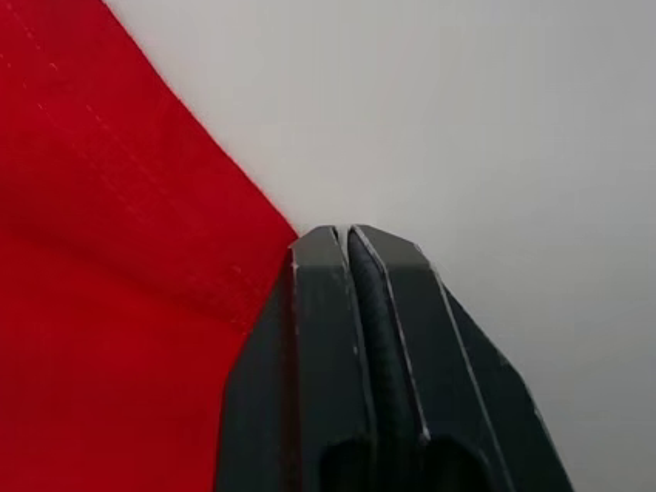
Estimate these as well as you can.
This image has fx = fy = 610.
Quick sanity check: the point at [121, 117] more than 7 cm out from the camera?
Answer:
yes
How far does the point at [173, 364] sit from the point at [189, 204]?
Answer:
2.5 cm or so.
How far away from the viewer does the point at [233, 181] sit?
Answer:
Somewhere near 9.9 cm.
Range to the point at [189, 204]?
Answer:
That's 9.6 cm.
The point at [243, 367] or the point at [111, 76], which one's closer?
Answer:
Pretty sure it's the point at [243, 367].
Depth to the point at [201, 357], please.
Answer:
About 9.6 cm.
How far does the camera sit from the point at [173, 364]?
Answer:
I'd estimate 9.5 cm.
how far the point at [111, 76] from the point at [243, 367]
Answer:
Roughly 5.8 cm in a straight line.
